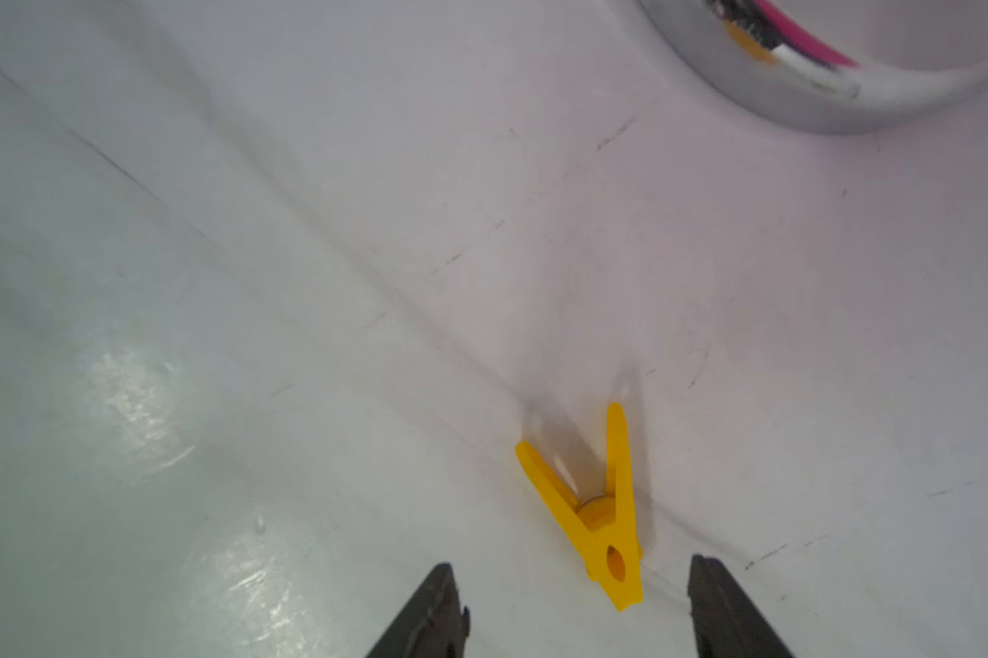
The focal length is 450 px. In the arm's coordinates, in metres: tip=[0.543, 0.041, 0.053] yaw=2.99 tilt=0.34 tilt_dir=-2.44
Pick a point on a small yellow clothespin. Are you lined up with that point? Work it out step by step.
Small yellow clothespin: at (598, 524)
Spot straight below the gripper: (532, 487)
Offset right in the picture ≈ 0.018 m
Offset up in the picture ≈ -0.009 m
Picture right, in the arm's axes = (cos(yaw), sin(yaw)) = (cos(2.99), sin(2.99)) = (-0.989, 0.151)
Picture up, in the arm's axes = (-sin(yaw), cos(yaw)) = (-0.151, -0.989)
Move = offset right × picture right + offset up × picture up = 0.018 × (-0.989, 0.151) + (-0.009) × (-0.151, -0.989) = (-0.016, 0.012) m
Goal = tip + move = (0.543, 0.041) + (-0.016, 0.012) = (0.527, 0.053) m
Length of the move = √((-0.016)² + 0.012²) = 0.02000 m
Lined up (within 0.02 m)? 0.02000 ≥ 0.02, so no
